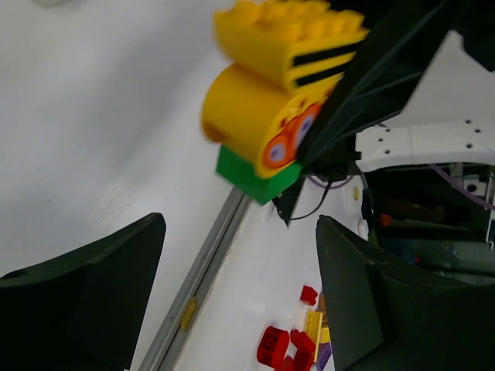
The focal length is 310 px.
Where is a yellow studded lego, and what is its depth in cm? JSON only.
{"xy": [295, 42], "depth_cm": 9.2}
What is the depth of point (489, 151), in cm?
39.4
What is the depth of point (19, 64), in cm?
25.1
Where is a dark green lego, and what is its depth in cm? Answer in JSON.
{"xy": [233, 168], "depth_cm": 14.5}
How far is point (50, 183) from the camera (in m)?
0.266
